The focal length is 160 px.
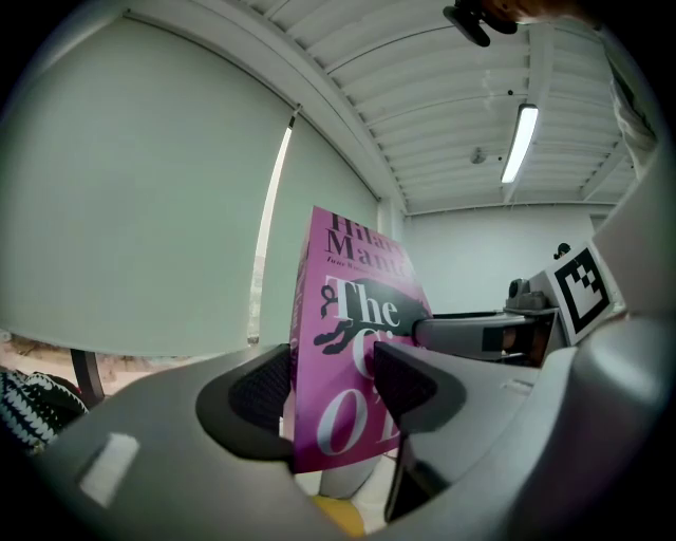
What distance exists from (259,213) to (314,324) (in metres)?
0.903

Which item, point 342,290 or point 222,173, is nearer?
point 342,290

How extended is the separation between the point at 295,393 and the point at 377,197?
111.92 inches

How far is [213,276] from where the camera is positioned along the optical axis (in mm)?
635

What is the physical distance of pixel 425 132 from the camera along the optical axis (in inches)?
56.76

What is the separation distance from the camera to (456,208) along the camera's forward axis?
8.706ft

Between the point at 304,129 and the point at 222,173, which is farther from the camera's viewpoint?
the point at 304,129

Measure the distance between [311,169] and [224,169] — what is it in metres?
0.711

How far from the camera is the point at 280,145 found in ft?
3.055

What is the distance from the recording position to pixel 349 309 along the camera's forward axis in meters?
0.113

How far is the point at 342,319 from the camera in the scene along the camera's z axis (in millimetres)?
107

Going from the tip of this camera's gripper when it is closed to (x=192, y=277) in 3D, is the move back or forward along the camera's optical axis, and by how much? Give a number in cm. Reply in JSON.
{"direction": "forward", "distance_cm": 44.8}

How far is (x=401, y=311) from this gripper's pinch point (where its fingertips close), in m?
0.075

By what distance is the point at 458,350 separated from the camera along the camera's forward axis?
97 millimetres

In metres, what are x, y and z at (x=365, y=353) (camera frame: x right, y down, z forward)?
(0.023, 0.060, 0.102)

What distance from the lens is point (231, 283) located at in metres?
0.704

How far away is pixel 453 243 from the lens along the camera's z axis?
281.9 centimetres

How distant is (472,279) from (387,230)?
6.708 feet

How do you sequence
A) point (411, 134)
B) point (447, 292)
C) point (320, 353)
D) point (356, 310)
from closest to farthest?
1. point (320, 353)
2. point (356, 310)
3. point (411, 134)
4. point (447, 292)

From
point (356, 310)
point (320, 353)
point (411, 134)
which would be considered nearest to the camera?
point (320, 353)

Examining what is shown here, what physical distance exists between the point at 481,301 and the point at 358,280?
143.61 inches

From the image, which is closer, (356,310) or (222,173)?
(356,310)

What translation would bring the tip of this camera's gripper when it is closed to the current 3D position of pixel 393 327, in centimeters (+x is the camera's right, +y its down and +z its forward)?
(4.4, -0.2, 1.9)

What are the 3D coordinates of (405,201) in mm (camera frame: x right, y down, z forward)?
(1493, -1384, 3018)

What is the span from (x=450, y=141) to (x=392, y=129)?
0.805 metres

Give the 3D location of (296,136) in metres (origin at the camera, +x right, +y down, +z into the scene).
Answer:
(-0.291, -1.034, 1.035)

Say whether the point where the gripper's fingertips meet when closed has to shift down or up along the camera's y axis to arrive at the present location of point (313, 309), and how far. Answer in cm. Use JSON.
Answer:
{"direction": "up", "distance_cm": 2.5}
